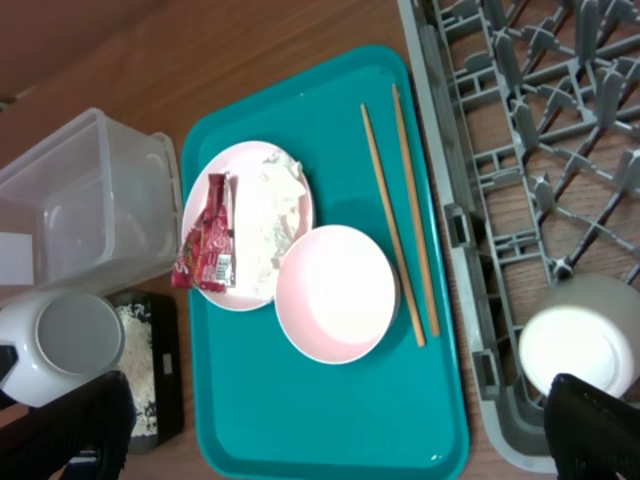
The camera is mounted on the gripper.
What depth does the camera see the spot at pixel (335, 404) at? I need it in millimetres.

416 mm

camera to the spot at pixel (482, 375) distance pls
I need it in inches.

10.3 in

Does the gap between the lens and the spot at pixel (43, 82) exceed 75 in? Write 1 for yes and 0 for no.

0

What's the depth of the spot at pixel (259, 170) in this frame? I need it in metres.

0.483 m

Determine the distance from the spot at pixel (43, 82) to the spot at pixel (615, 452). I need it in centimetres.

98.6 cm

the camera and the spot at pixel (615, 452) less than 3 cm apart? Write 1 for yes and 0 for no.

0

